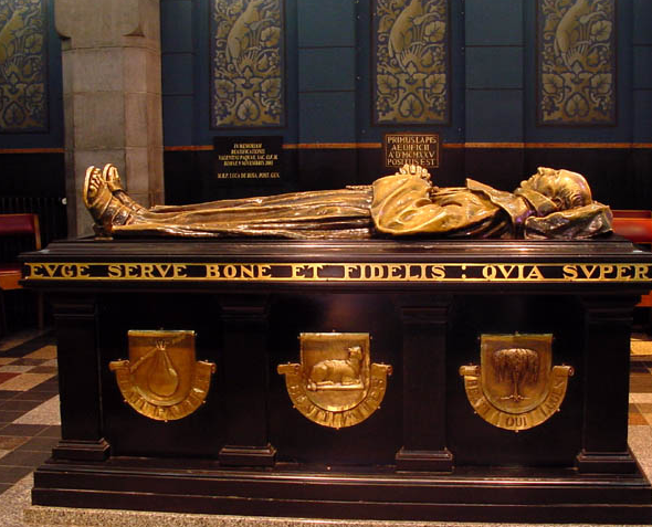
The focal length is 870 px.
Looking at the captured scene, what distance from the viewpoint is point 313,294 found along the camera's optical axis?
9.95 ft

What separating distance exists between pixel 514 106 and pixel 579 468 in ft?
13.4

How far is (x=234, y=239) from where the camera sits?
3188 mm

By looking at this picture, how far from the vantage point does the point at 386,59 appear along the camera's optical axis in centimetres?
675

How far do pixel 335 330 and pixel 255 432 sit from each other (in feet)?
1.52

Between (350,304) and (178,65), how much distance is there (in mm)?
4455

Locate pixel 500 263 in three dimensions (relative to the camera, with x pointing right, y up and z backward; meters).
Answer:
(0.58, 0.00, -2.87)

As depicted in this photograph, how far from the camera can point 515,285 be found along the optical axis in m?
2.87

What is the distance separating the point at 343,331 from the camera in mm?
3052

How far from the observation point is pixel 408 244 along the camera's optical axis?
3.00m

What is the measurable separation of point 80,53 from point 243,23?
1.29m

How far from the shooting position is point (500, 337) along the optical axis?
9.80 ft

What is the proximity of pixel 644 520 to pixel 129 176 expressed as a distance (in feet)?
15.8

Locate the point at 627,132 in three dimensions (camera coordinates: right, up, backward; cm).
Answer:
(231, 101, -659)

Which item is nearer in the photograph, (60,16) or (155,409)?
(155,409)

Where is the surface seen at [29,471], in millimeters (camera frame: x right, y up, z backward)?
(-1246, -872, -3686)

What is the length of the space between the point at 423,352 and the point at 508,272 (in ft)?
1.34

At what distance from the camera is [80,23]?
6554mm

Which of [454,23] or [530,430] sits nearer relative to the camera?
[530,430]

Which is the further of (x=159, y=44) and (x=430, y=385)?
(x=159, y=44)

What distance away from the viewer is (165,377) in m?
3.15
